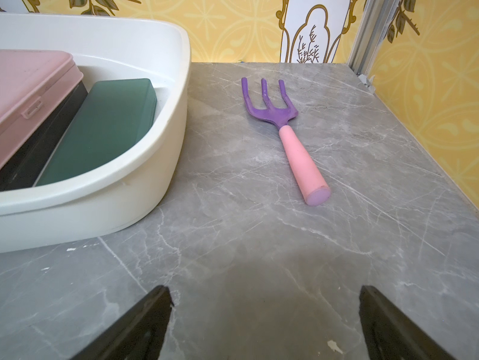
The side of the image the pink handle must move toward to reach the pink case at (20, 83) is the left.
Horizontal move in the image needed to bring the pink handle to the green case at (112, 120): left.
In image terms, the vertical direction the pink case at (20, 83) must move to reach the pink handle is down.
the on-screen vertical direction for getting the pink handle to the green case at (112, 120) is up
